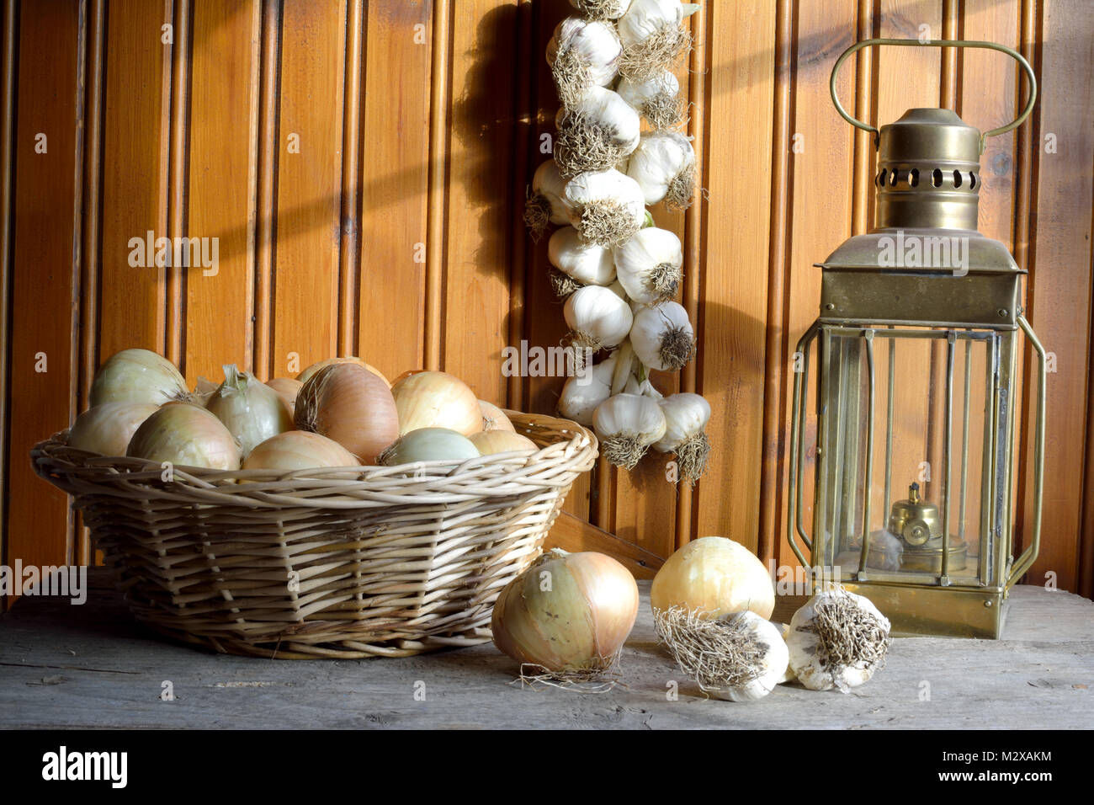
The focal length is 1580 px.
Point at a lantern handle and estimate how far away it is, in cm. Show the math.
Pixel: (1036, 460)
Opposite edges: (1010, 587), (1023, 316)
Size in pixels = sqrt((1023 - 1010)**2 + (587 - 316)**2) = 271 px
Physical size ~ 16.4 cm
Distance = focal length * physical size / size in pixels = 1580 * 16.4 / 271 = 95.6 cm
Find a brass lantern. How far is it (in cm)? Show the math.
Pixel: (919, 390)
Opposite edges: (915, 631), (919, 44)
Size in pixels = sqrt((919 - 915)**2 + (631 - 44)**2) = 587 px
Physical size ~ 34.8 cm
Distance = focal length * physical size / size in pixels = 1580 * 34.8 / 587 = 93.7 cm
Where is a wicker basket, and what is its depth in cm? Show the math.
Pixel: (324, 543)
Opposite edges: (105, 552), (547, 530)
Size in pixels = sqrt((547 - 105)**2 + (552 - 530)**2) = 443 px
Physical size ~ 24.1 cm
Distance = focal length * physical size / size in pixels = 1580 * 24.1 / 443 = 86.0 cm
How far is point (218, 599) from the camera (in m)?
0.875
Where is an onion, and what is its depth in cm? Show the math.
Pixel: (567, 612)
Opposite edges: (493, 634), (637, 592)
Size in pixels = sqrt((637 - 493)**2 + (634 - 592)**2) = 150 px
Physical size ~ 8.1 cm
Distance = focal length * physical size / size in pixels = 1580 * 8.1 / 150 = 85.3 cm
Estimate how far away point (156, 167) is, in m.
1.128
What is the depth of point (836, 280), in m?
0.941
